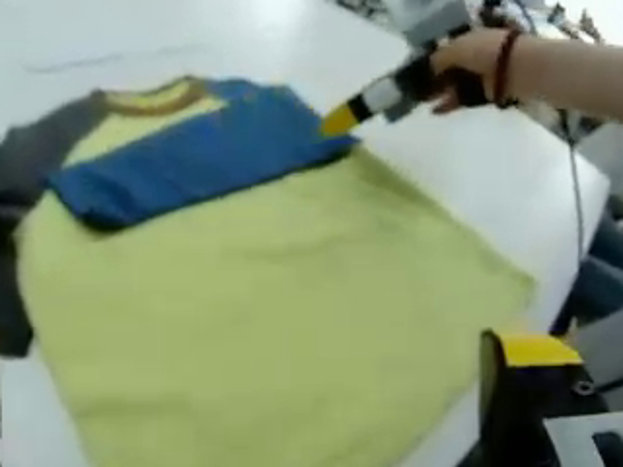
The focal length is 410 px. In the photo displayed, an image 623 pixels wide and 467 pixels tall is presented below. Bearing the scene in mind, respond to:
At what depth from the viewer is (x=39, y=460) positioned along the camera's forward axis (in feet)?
0.528

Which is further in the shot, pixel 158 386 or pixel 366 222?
pixel 366 222

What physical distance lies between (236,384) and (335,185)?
0.222 metres

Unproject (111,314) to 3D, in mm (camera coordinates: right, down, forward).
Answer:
(-123, 55, 238)

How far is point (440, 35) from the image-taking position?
325 mm

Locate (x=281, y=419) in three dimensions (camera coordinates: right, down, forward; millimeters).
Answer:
(-13, 110, 227)

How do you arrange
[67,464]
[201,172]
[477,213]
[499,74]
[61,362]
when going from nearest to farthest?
[67,464] < [61,362] < [499,74] < [201,172] < [477,213]

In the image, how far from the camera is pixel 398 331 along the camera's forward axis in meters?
0.294

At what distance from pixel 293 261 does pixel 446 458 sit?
0.185 meters

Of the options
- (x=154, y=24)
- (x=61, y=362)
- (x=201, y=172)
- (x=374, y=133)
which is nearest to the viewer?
(x=61, y=362)

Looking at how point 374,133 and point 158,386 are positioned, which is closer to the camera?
point 158,386

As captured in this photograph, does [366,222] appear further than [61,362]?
Yes

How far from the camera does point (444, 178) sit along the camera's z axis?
18.05 inches

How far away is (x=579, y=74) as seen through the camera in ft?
0.811

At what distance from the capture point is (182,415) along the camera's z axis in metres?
0.211

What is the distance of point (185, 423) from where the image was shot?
20.8 centimetres

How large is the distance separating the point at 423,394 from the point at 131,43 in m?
0.568

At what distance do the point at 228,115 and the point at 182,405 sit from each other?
31.4cm

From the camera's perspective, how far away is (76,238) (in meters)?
0.266

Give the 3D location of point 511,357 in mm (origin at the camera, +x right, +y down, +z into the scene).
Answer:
(53, 34, 96)

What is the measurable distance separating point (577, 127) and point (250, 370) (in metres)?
2.126

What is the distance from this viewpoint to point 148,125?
0.381 m

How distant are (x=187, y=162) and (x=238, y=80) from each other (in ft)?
0.620
